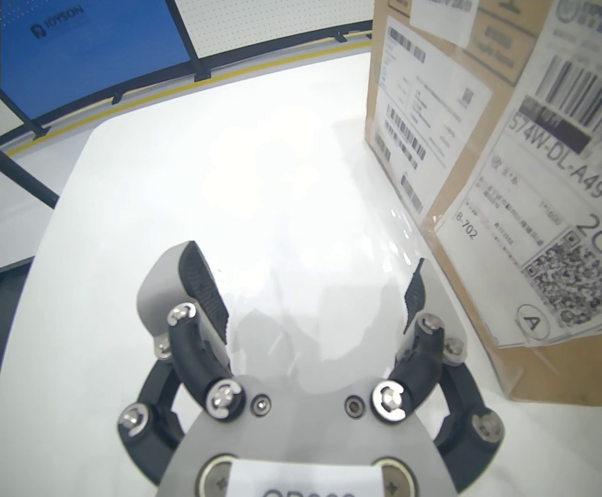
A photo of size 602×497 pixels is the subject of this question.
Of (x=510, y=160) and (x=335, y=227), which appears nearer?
(x=510, y=160)

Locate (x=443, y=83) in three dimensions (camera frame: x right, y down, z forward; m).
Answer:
(0.065, -0.080, 0.103)

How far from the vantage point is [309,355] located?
0.14 metres

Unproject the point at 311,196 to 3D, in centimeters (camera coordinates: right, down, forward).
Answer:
(0.3, -4.5, 19.6)

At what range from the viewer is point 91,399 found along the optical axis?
0.440ft

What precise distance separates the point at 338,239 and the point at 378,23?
5.83 inches

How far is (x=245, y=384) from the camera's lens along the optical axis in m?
0.07

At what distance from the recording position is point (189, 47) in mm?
1564

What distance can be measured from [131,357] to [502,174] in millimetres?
230

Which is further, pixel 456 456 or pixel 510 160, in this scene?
pixel 510 160

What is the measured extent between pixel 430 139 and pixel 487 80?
0.04m

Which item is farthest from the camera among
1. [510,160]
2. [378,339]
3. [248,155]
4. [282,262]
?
[248,155]

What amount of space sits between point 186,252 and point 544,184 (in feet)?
0.45

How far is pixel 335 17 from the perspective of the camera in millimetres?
1636

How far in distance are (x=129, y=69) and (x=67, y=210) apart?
216.8cm

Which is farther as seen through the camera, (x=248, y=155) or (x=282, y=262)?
(x=248, y=155)

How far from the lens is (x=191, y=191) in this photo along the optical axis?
0.22 m

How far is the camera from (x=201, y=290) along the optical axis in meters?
0.10

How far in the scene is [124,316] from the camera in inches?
6.31

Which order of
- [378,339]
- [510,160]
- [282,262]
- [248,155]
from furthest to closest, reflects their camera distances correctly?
[248,155], [282,262], [378,339], [510,160]

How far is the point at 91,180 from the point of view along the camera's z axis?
24.7cm

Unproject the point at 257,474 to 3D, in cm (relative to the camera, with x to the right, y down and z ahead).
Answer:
(-1.1, 4.9, 4.6)

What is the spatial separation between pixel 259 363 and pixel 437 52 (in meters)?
0.19
